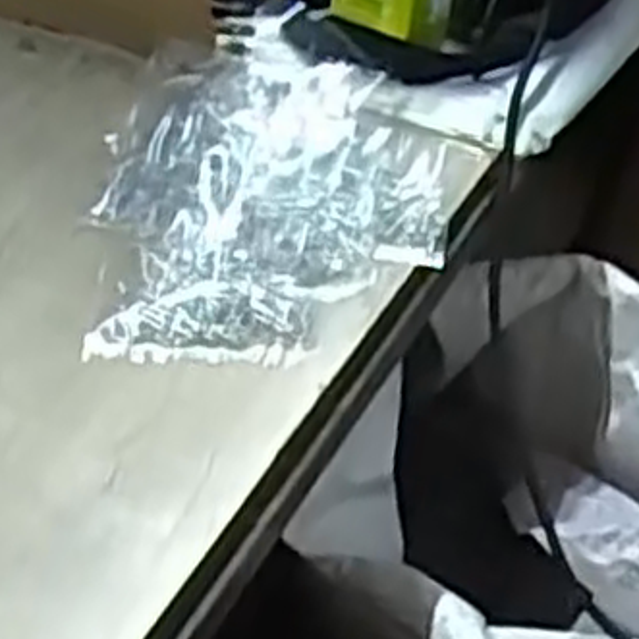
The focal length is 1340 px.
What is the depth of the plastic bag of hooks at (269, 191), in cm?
62.9
